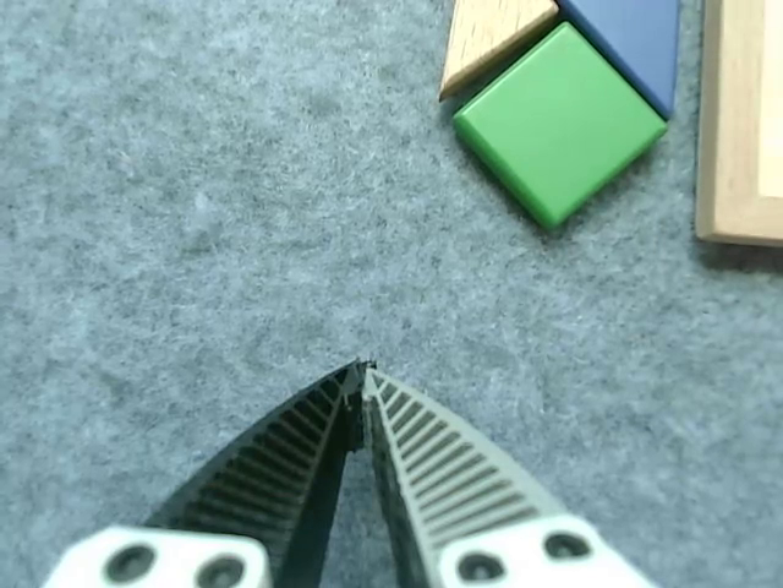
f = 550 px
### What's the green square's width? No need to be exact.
Somewhere near 35 mm.

